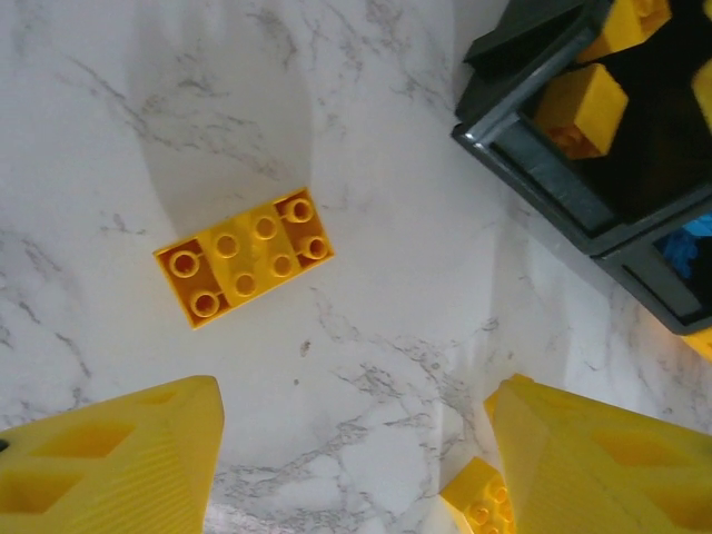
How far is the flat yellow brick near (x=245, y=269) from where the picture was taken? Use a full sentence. From the viewpoint of this photo, the flat yellow brick near (x=245, y=269) is 166 mm away.
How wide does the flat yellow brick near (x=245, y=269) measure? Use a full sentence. The physical width of the flat yellow brick near (x=245, y=269) comes out to 31 mm.
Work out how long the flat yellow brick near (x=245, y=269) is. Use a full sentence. Measured along its longest side, the flat yellow brick near (x=245, y=269) is about 62 mm.
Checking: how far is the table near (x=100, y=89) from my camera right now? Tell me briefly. The camera depth at the table near (x=100, y=89) is 156 mm.
